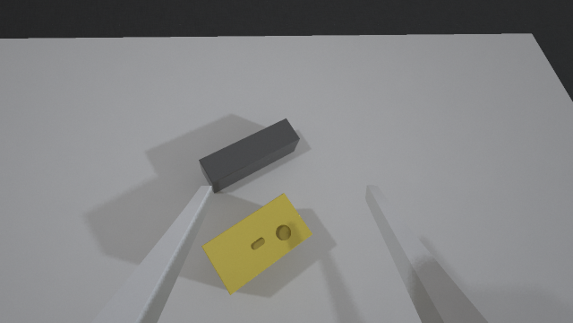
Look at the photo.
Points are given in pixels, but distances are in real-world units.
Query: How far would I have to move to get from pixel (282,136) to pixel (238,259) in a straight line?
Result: 0.111 meters
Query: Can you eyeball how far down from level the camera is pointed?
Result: 66 degrees
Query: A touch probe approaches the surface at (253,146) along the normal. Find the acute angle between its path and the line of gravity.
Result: 0 degrees
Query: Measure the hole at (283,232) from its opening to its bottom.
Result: 0.005 meters
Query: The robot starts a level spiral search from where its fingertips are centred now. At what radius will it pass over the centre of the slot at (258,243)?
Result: 0.014 meters
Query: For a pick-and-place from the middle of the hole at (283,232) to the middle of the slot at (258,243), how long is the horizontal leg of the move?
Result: 0.018 meters
